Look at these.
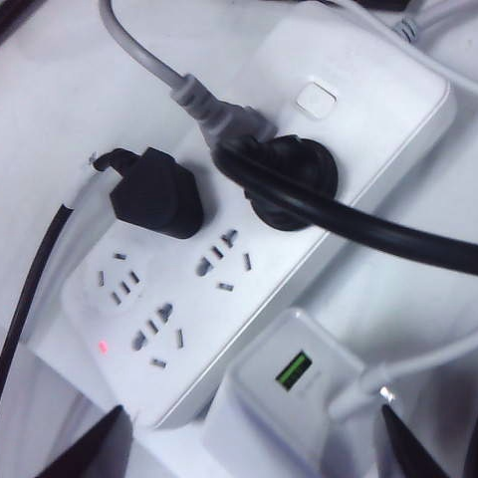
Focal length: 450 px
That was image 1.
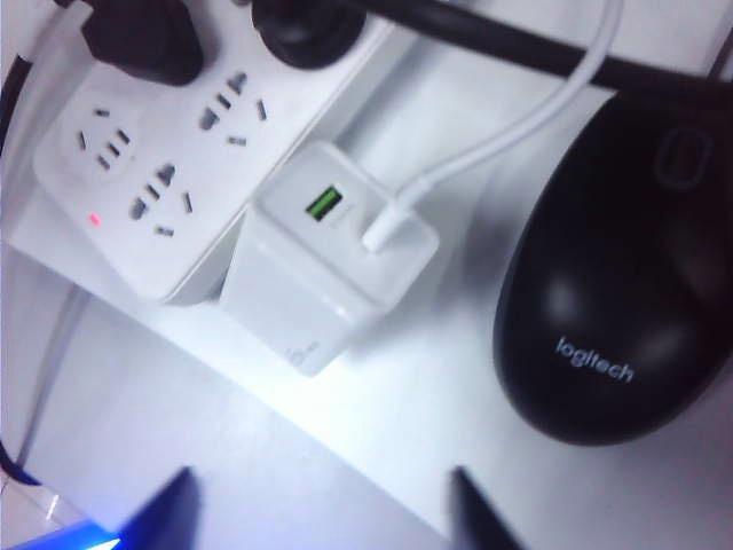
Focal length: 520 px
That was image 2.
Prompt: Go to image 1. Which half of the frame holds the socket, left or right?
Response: Right

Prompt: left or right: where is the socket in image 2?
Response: Left

